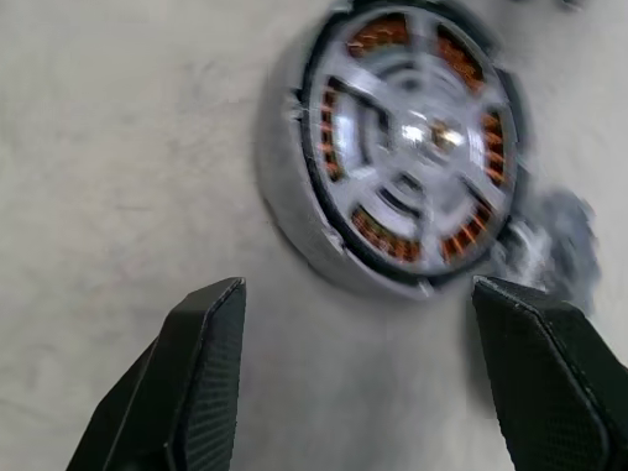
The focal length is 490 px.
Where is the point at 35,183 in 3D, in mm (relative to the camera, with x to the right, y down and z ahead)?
(-61, -11, 105)

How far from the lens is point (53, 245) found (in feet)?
0.341

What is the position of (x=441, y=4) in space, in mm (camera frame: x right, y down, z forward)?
(37, -67, 142)

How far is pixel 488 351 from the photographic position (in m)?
0.093

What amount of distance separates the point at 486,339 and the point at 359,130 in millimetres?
61

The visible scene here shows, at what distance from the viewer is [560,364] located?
0.224 feet

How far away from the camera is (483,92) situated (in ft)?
0.490

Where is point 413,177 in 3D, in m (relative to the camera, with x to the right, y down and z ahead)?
(0.027, -0.016, 0.132)

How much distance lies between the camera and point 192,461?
6.1 cm

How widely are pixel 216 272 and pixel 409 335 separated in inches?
2.48

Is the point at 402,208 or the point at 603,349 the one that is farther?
the point at 402,208

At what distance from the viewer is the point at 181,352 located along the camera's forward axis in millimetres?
69

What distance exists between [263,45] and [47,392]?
4.11 inches

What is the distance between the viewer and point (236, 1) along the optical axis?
138mm

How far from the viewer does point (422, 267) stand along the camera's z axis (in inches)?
5.12

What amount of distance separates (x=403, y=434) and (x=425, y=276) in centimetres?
4.9

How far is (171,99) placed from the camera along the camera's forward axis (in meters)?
0.125

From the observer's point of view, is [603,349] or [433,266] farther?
[433,266]

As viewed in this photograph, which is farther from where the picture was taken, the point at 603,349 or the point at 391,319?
the point at 391,319

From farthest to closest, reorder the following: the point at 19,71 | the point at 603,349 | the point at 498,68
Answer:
the point at 498,68
the point at 19,71
the point at 603,349

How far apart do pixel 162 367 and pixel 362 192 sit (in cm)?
7.1

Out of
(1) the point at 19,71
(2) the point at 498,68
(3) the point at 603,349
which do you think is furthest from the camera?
(2) the point at 498,68

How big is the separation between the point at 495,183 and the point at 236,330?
0.096m
